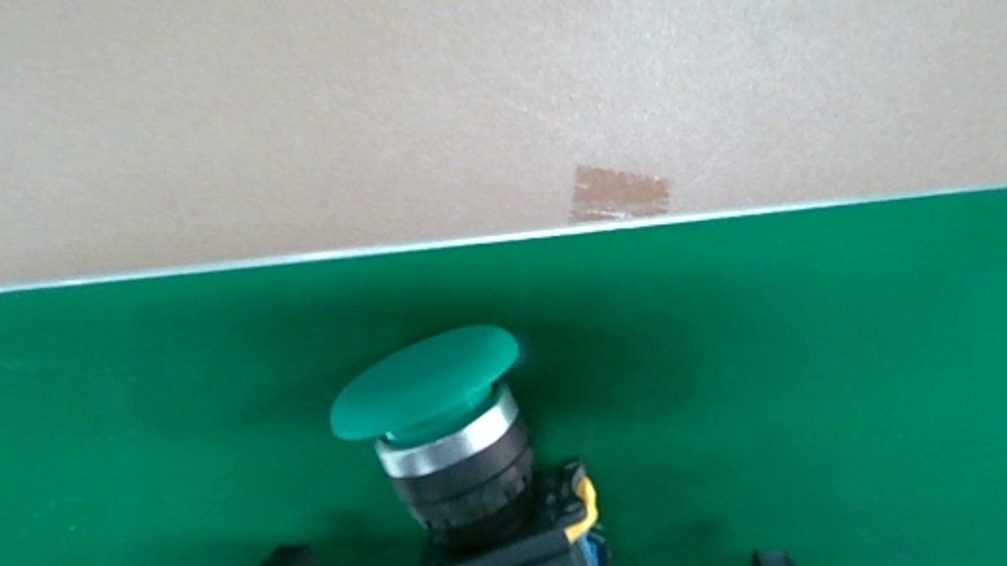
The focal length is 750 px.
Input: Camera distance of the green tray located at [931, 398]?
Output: Approximately 165 mm
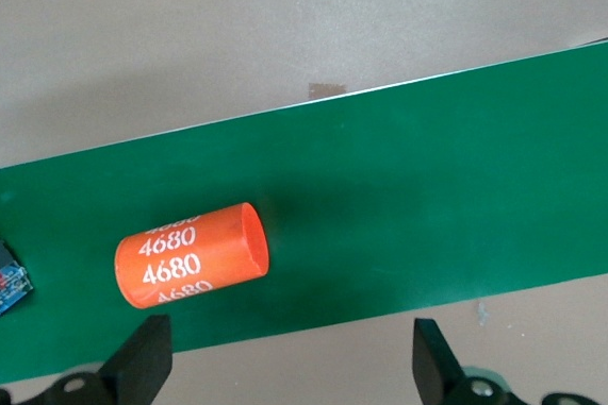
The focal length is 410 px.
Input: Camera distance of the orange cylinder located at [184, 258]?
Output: Approximately 221 mm
